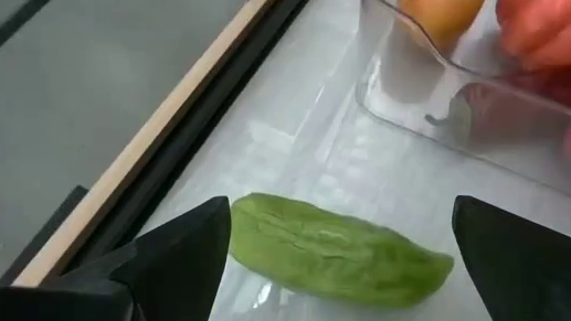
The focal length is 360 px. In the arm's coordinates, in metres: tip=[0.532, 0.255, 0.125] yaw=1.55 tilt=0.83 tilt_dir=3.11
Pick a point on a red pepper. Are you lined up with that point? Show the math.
Red pepper: pixel (566, 6)
Going straight down, the gripper lands at: (329, 260)
Offset right in the picture: about 0.140 m
Offset up in the picture: about 0.138 m
Picture right, in the arm's axes = (cos(yaw), sin(yaw)) = (cos(1.55), sin(1.55)) = (0.021, 1.000)
Picture up, in the arm's axes = (-sin(yaw), cos(yaw)) = (-1.000, 0.021)
Move = offset right * picture right + offset up * picture up = 0.140 * (0.021, 1.000) + 0.138 * (-1.000, 0.021) = (-0.135, 0.143) m
Goal = tip + move = (0.532, 0.255) + (-0.135, 0.143) = (0.397, 0.398) m
Length of the move = sqrt((-0.135)^2 + 0.143^2) = 0.197 m
Lined up (within 0.02 m)? 0.197 >= 0.02, so no
